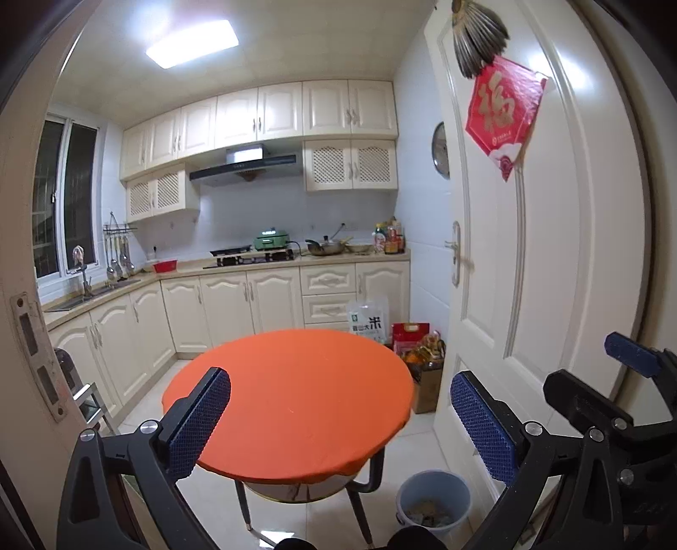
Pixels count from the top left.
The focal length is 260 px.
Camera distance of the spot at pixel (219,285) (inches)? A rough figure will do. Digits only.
82
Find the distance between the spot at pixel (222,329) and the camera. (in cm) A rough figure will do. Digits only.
218
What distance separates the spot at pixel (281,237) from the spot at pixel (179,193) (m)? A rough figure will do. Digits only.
1.16
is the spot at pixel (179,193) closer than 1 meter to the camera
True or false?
False.
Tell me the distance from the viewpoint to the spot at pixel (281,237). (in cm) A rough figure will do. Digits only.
215
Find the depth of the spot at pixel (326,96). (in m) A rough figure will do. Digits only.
1.81
